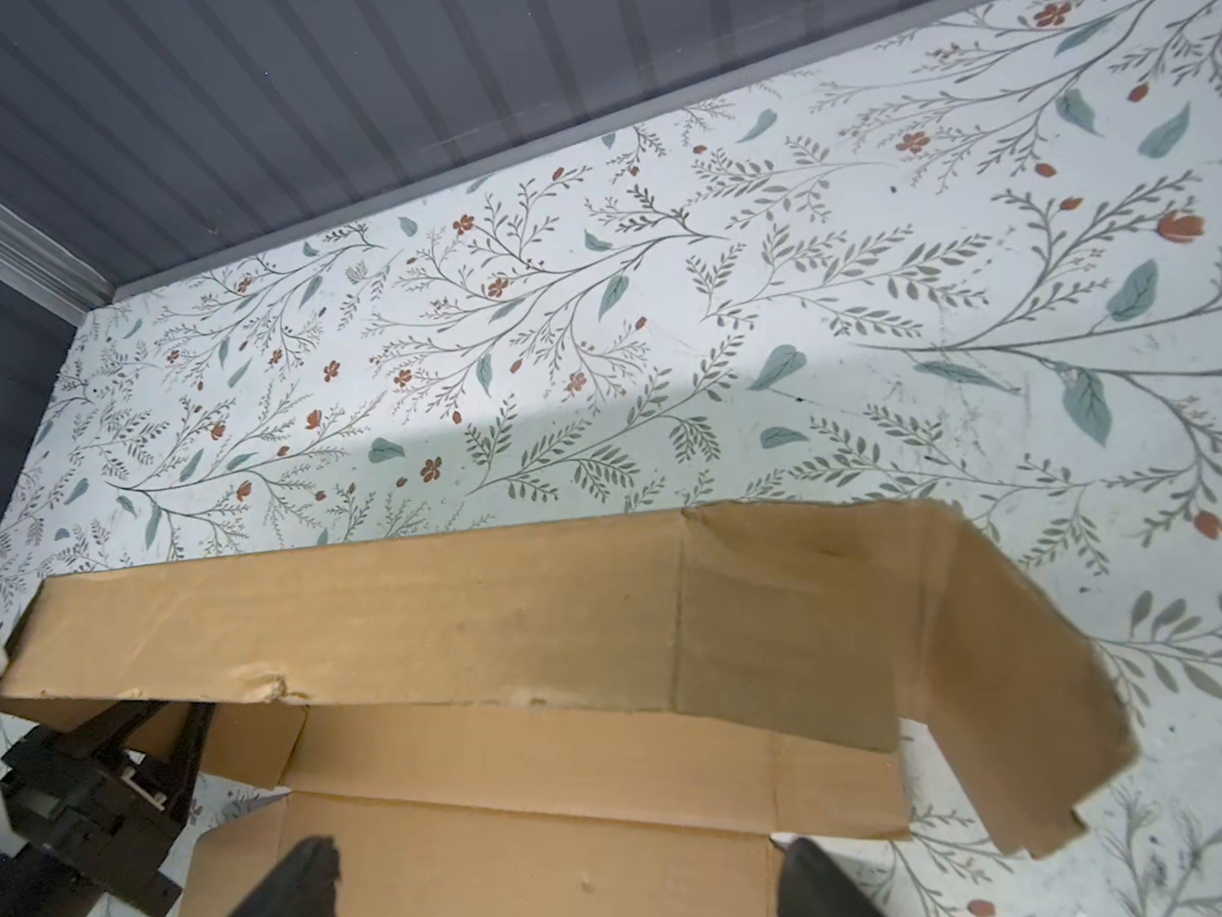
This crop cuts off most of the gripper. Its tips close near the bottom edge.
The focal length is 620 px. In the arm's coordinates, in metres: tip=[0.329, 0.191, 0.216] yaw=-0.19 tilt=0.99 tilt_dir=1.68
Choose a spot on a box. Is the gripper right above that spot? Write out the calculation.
Box: pixel (598, 636)
Spot straight below the gripper: (745, 853)
Offset right in the picture: about -0.001 m
Offset up in the picture: about 0.042 m
Picture right, in the arm's axes = (cos(yaw), sin(yaw)) = (cos(-0.19), sin(-0.19)) = (0.982, -0.189)
Picture up, in the arm's axes = (-sin(yaw), cos(yaw)) = (0.189, 0.982)
Move = offset right * picture right + offset up * picture up = -0.001 * (0.982, -0.189) + 0.042 * (0.189, 0.982) = (0.007, 0.041) m
Goal = tip + move = (0.329, 0.191) + (0.007, 0.041) = (0.336, 0.232) m
Distance to move = sqrt(0.007^2 + 0.041^2) = 0.042 m
Lined up (within 0.02 m)? 0.042 >= 0.02, so no
